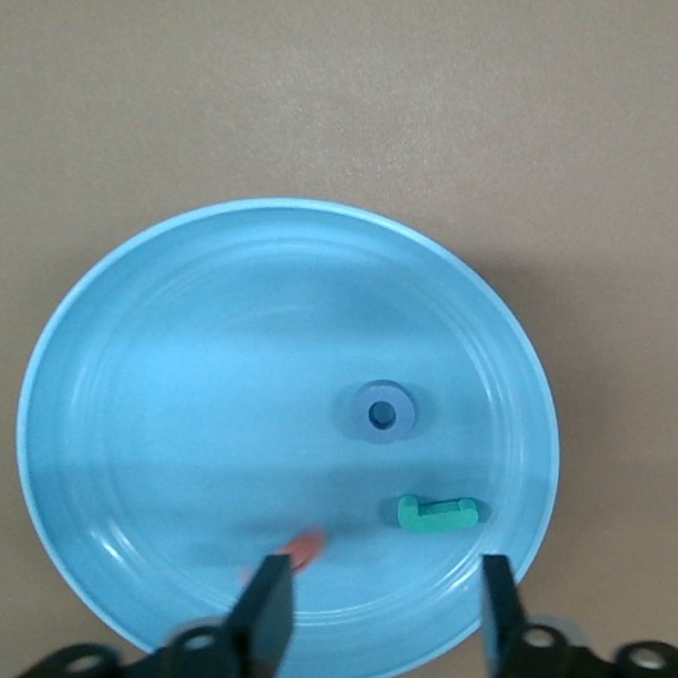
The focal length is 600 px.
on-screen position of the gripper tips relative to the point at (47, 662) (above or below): Above.
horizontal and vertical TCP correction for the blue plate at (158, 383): 9 centimeters left; 5 centimeters up.
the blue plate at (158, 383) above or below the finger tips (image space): Above.
